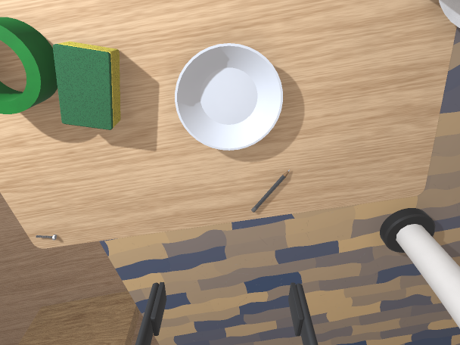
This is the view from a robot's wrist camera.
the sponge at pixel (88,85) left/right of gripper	left
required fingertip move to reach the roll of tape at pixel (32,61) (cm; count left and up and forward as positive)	22.6, 6.2, 26.0
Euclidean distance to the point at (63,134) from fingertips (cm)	39.6
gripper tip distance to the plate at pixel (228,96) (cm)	31.1
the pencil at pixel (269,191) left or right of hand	right
